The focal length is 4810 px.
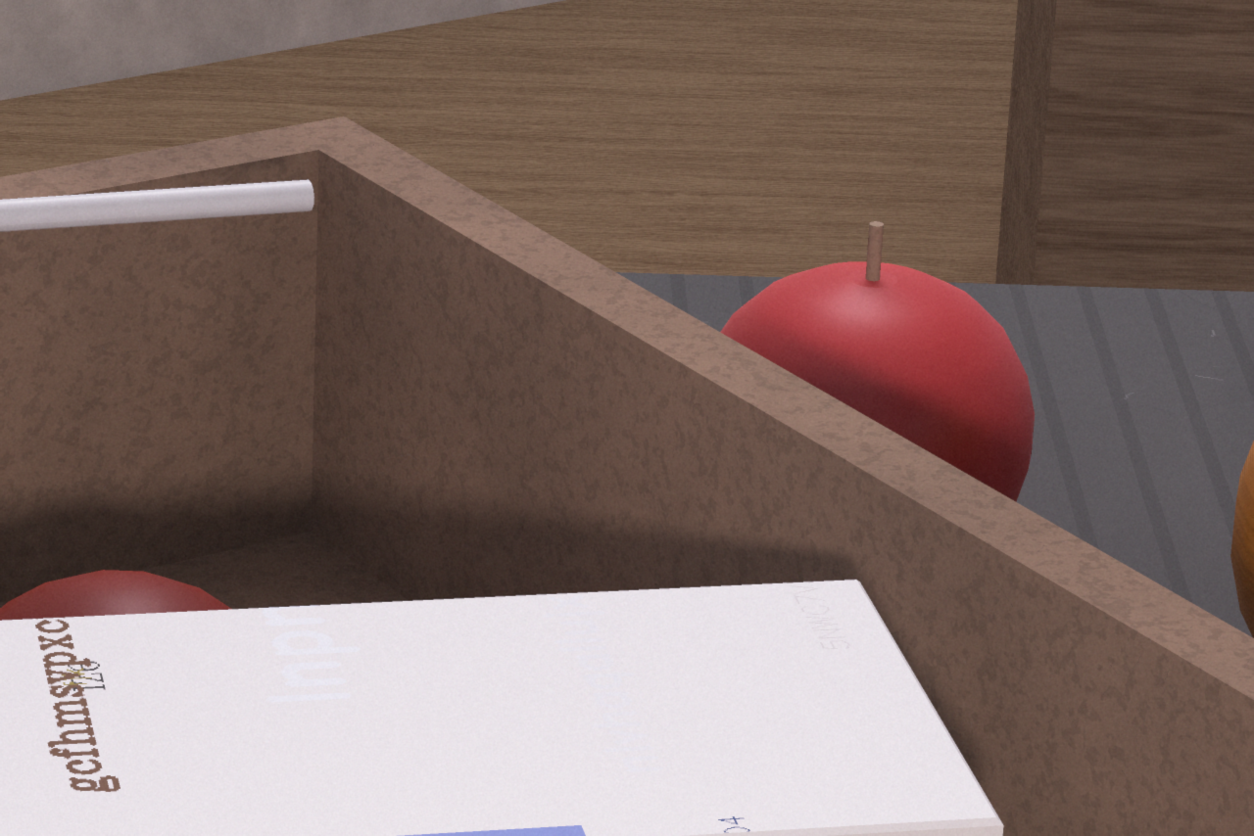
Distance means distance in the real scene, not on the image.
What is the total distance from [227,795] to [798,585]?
103mm

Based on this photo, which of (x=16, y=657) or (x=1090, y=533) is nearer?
(x=16, y=657)

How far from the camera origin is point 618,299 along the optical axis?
0.768 metres

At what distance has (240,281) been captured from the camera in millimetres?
827

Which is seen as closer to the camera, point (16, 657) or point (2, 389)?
point (16, 657)

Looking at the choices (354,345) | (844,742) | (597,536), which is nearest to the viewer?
(844,742)

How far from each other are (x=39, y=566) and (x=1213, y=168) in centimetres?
234.0

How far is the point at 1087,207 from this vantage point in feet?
10.217

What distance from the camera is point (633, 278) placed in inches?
38.75

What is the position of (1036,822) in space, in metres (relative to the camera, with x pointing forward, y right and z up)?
(0.689, 0.059, -0.058)

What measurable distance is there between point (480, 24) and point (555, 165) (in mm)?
351

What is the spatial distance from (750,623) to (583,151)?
3.148 meters

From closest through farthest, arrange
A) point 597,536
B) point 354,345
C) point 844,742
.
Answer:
point 844,742 < point 597,536 < point 354,345

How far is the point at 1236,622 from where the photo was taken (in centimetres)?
84.4

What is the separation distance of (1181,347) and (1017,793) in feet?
0.934

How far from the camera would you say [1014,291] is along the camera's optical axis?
0.987m

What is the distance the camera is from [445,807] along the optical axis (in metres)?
0.613

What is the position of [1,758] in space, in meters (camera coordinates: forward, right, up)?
(0.620, -0.081, -0.044)

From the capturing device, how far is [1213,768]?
653 mm

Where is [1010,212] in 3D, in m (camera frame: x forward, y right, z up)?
(3.266, 0.260, 0.139)

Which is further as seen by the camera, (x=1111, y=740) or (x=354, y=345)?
(x=354, y=345)

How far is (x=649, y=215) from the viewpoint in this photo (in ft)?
12.065

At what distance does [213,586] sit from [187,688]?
191mm
